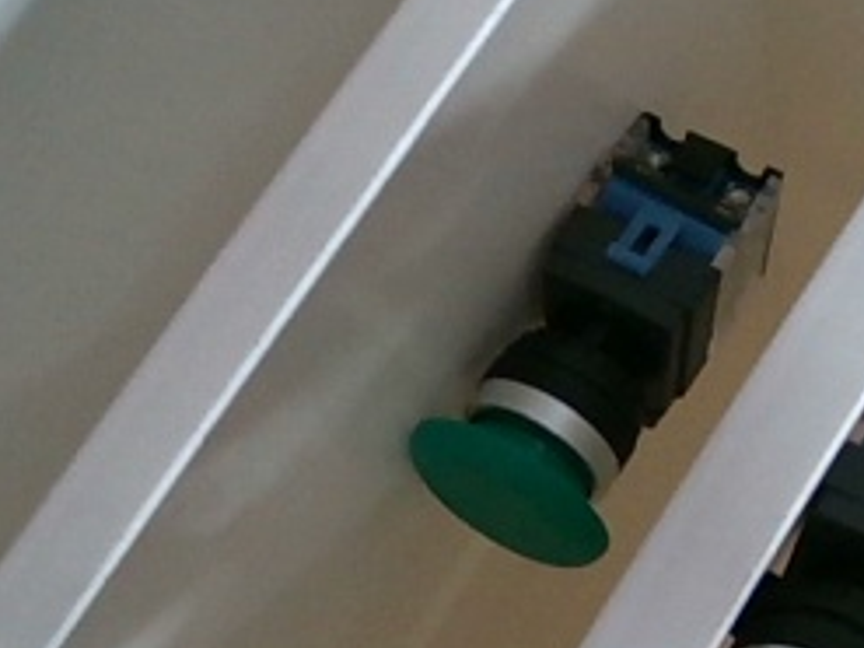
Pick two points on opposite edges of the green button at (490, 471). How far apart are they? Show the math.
True span ≈ 3.6 cm
Opposite edges: (412, 432), (606, 529)
Span in the image = √((606 - 412)² + (529 - 432)²) = 217 px
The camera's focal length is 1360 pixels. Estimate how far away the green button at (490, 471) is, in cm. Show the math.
Depth = focal length · true span / span in the image = 1360 · 3.6 / 217 = 22.6 cm
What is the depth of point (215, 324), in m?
0.16
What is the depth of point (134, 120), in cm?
22.1
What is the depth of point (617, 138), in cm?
23.6
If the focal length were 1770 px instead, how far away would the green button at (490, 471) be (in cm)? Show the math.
Depth = focal length · true span / span in the image = 1770 · 3.6 / 217 = 29.4 cm
